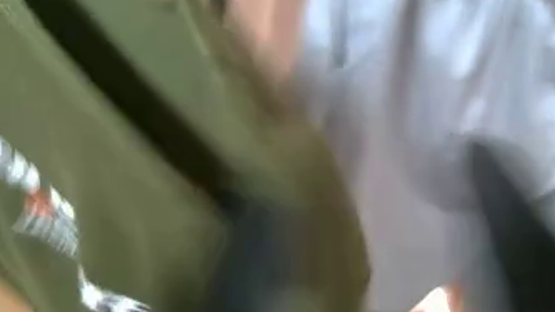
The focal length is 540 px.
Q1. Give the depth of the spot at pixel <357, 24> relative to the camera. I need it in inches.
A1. 15.8in from the camera.

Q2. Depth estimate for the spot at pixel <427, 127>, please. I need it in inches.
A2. About 19.1in.

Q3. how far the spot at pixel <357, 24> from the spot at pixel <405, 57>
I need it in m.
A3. That's roughly 0.051m.

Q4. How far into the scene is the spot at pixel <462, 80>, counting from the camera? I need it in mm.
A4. That's 431mm.

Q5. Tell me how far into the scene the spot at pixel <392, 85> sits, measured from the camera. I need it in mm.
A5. It's 443mm away.

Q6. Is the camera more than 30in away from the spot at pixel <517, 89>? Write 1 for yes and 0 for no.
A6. 0

